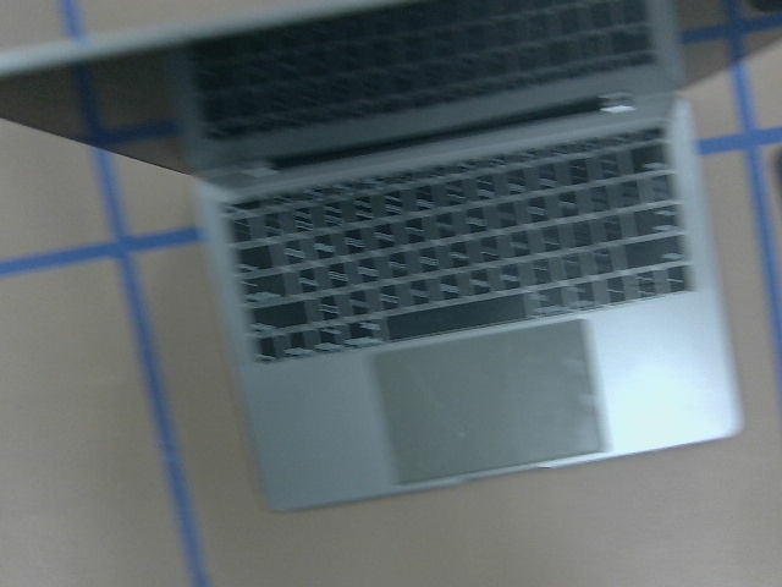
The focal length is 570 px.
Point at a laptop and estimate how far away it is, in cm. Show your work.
Location: (452, 196)
Edge pixels: (215, 277), (705, 195)
Size in pixels = sqrt((705 - 215)^2 + (277 - 195)^2) = 497 px
True size ≈ 31.2 cm
Distance = focal length * true size / size in pixels = 570 * 31.2 / 497 = 35.8 cm
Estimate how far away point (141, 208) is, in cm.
36.2
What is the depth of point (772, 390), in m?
0.365
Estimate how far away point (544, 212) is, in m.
0.353
